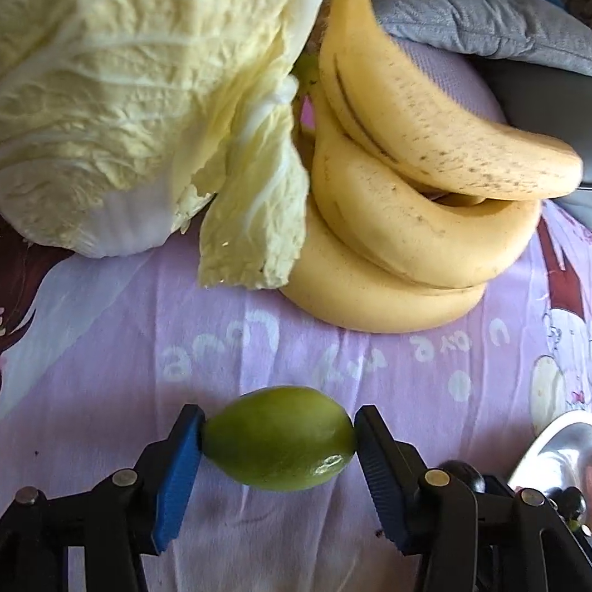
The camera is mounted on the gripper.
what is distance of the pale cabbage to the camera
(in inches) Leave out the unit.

1.8

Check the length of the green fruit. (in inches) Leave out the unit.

2.0

